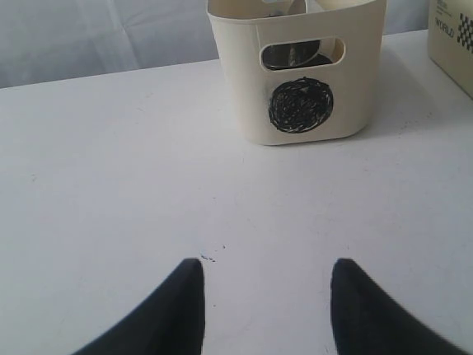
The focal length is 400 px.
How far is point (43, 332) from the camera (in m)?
0.281
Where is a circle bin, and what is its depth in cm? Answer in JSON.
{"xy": [248, 91], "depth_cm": 37.9}
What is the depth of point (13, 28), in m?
0.658
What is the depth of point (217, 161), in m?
0.431
